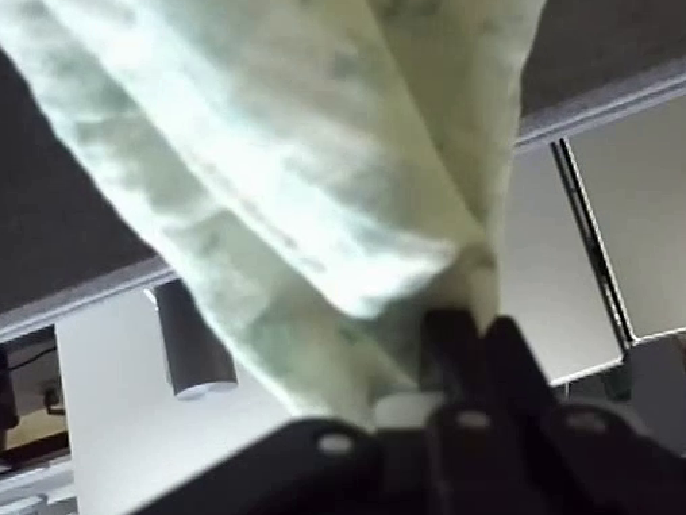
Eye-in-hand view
If I'm looking through this camera, how far away is the surface at 621,230? 0.793 m
If I'm looking through this camera, how far away is the surface at 659,79? 0.507 m
If I'm looking through this camera, how far away is the surface at 432,76? 0.173 m
If I'm looking through this camera, how far away is the surface at 241,506? 0.107 m
If I'm looking through this camera, how far away is the surface at 204,504? 0.106 m
